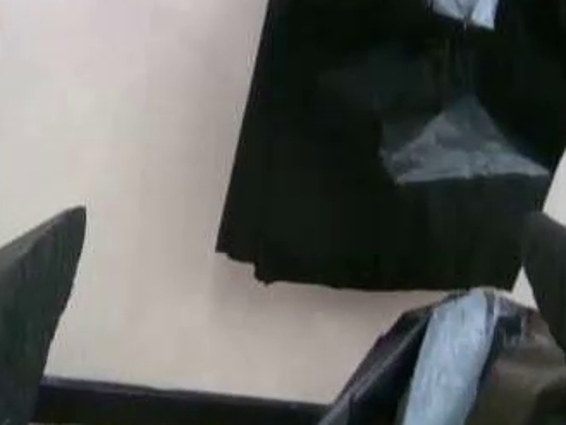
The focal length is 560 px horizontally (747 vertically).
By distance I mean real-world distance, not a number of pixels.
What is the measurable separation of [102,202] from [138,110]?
8.6 centimetres

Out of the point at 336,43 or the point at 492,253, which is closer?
the point at 336,43

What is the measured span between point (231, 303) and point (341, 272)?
0.140m

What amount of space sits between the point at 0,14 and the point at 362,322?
1.497 feet

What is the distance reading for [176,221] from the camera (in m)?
0.591

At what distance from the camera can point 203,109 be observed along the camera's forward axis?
551 mm

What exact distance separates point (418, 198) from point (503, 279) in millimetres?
147

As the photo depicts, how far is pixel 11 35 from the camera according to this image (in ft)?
1.647

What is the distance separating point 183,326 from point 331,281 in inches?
7.20

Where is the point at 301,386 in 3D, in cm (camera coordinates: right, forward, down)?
(2.5, 69.6, 16.3)

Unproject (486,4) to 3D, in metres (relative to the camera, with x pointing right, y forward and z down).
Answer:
(0.122, 0.342, -0.093)

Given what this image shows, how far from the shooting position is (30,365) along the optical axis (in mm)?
98

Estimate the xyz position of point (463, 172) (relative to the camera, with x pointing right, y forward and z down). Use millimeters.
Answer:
(175, 547, -28)

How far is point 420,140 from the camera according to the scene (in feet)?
1.711

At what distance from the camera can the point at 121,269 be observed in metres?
0.603

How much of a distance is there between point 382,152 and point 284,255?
121mm

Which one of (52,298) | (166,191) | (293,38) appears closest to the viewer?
(52,298)

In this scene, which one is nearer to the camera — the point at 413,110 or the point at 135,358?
the point at 413,110

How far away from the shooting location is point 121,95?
535 millimetres

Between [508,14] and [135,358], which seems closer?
[508,14]

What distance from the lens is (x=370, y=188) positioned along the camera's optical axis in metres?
0.530

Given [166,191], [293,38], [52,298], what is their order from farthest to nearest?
[166,191] > [293,38] > [52,298]

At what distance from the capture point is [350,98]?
49.2 centimetres
